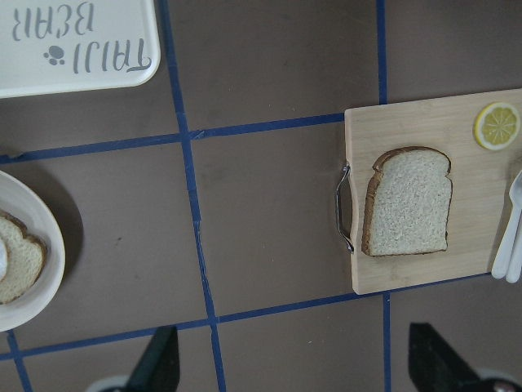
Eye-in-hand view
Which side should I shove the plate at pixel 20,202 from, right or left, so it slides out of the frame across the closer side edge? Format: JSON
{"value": "right"}
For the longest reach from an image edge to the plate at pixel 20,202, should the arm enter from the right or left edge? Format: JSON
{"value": "right"}
